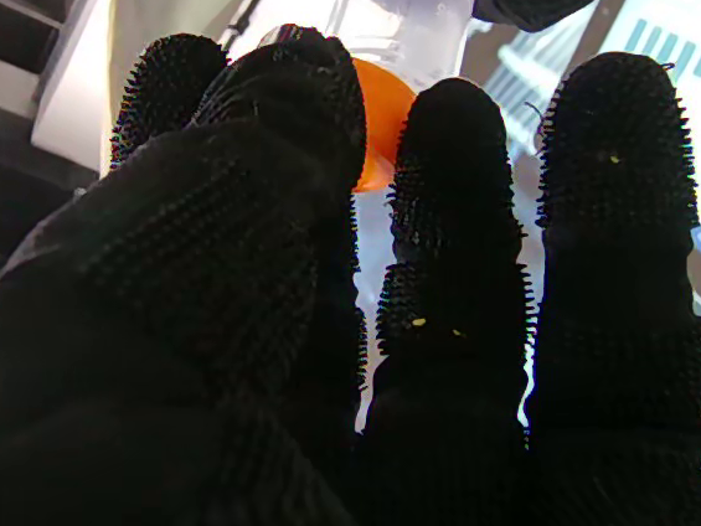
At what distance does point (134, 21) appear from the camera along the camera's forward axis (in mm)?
1951

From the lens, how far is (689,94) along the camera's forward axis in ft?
2.425

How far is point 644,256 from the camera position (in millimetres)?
102

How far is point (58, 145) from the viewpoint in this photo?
9.938ft

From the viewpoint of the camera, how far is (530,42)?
35.76 inches

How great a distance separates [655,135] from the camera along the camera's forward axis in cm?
9.9

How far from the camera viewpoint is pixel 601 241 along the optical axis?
0.338ft

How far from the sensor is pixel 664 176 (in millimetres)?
100
